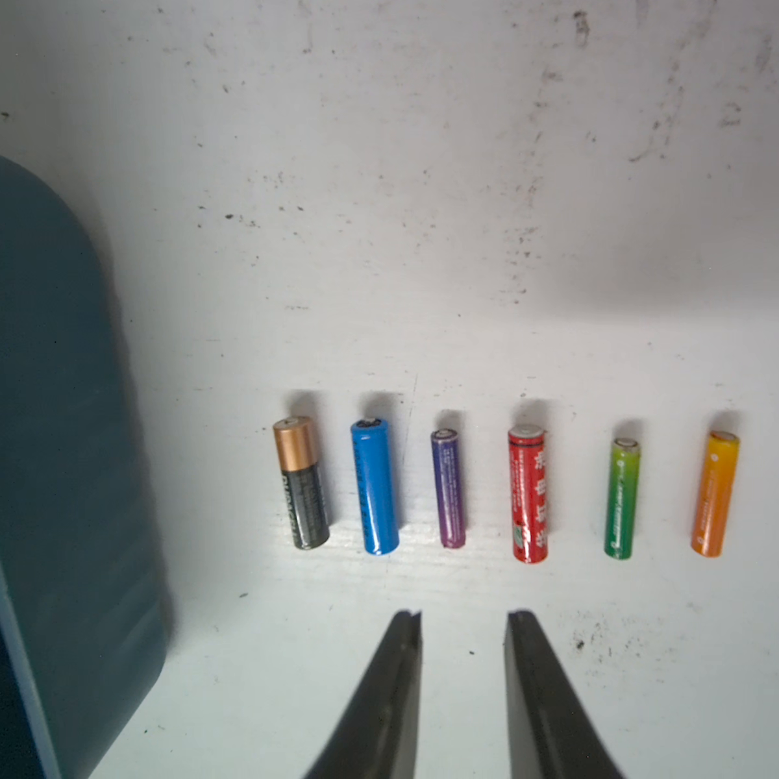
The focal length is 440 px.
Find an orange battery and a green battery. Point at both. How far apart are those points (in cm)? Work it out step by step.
Orange battery: at (722, 442), depth ≈ 15.2 cm
Green battery: at (622, 477), depth ≈ 15.7 cm
Offset in the image plane ≈ 3.5 cm
Depth offset = 15.7 - 15.2 = 0.5 cm
Distance = sqrt(offset in the image plane^2 + depth offset^2) = sqrt(3.5^2 + 0.5^2) = 3.5 cm
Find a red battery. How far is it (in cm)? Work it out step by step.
Position in the image: (527, 458)
Edges: (526, 424), (531, 563)
Apparent span = sqrt((531 - 526)^2 + (563 - 424)^2) = 139 px
Real span ≈ 4.9 cm
Distance = focal length * real span / apparent span = 440 * 4.9 / 139 = 15.5 cm
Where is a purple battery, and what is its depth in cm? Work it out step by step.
Position in the image: (445, 439)
Edges: (444, 428), (453, 548)
Apparent span = sqrt((453 - 444)^2 + (548 - 428)^2) = 120 px
Real span ≈ 4.5 cm
Distance = focal length * real span / apparent span = 440 * 4.5 / 120 = 16.5 cm
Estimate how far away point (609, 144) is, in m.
0.139
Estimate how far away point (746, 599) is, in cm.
17.5
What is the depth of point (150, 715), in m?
0.222
